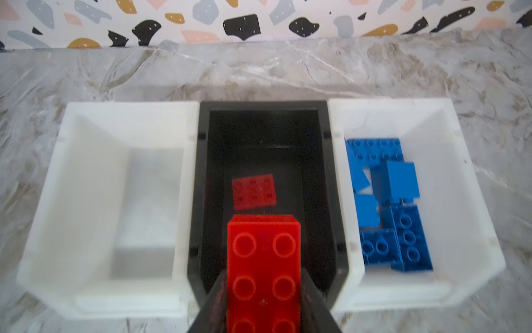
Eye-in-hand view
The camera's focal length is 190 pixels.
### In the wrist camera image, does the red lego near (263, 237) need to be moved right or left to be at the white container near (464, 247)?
Right.

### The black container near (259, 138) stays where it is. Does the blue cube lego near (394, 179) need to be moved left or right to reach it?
Left.

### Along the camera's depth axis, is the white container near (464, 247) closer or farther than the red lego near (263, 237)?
Farther.

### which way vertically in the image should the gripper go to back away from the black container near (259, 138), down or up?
Down.

